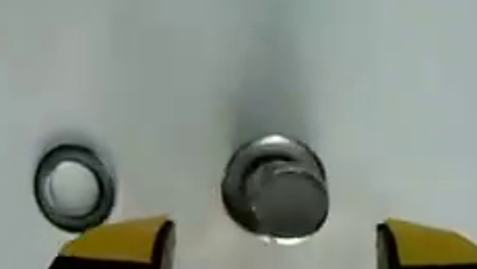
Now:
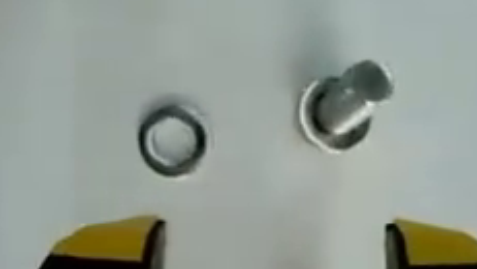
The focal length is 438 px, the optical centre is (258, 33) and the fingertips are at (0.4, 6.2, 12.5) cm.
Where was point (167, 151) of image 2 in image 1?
[66, 206]
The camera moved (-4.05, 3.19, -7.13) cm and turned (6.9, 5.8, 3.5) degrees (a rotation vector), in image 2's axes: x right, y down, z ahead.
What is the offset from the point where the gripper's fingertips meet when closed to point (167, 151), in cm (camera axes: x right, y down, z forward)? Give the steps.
Match in image 1: (66, 206)
Lens distortion: too large to triangulate
Estimated depth ≈ 20.5 cm
Right of the camera ≈ -4.4 cm
Down from the camera ≈ 5.8 cm
From the fingertips = (right, down, depth) − fingertips = (-4.4, 5.8, 20.5) − (0.4, 6.2, 12.5) = (-4.8, -0.4, 8.0) cm
Between the fingers? no
